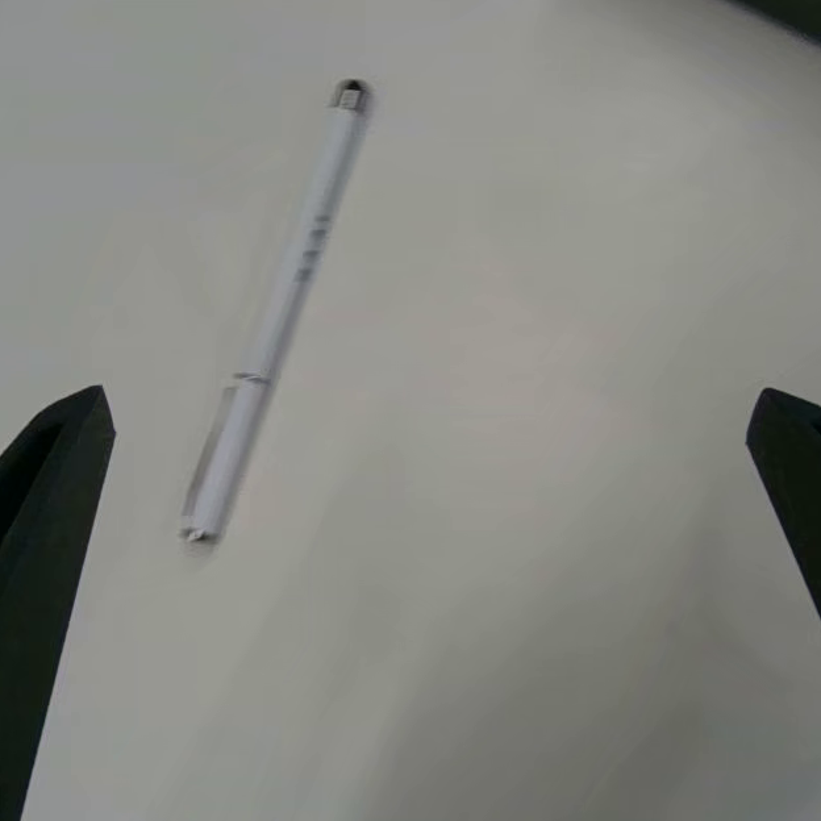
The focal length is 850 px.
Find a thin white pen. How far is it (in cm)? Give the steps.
Location: (216, 479)
Edges: (193, 541), (360, 81)
Span in pixels = √((360 − 193)² + (541 − 81)²) = 489 px
Actual span ≈ 14.3 cm
Depth = focal length × actual span / span in pixels = 850 × 14.3 / 489 = 24.9 cm
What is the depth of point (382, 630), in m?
0.228
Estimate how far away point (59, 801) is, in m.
0.236
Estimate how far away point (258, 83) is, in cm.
25.6
